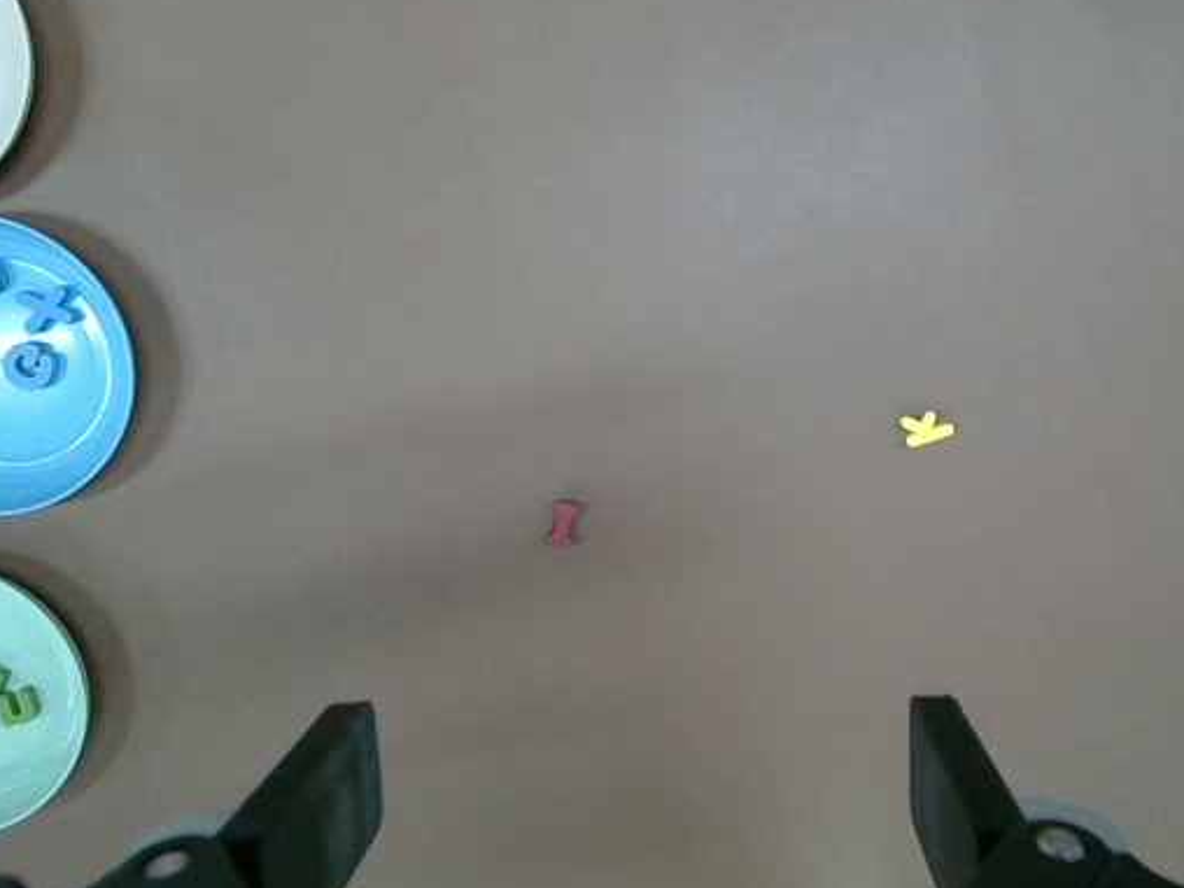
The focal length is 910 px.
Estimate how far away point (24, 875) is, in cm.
65.3
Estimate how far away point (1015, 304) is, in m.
0.613
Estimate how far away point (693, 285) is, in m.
0.607
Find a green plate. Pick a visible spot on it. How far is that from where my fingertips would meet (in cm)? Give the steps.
Where the fingertips would meet: pixel (646, 709), depth: about 16.4 cm
Green plate: pixel (19, 667), depth: about 62.2 cm
Ahead = object depth - fingertip depth = 62.2 - 16.4 = 45.8 cm
Right of the fingertips: about -46.7 cm
Down from the fingertips: about 14.0 cm
Total distance = sqrt(ahead^2 + right^2 + down^2) = sqrt(45.8^2 + (-46.7)^2 + 14.0^2) = 66.9 cm
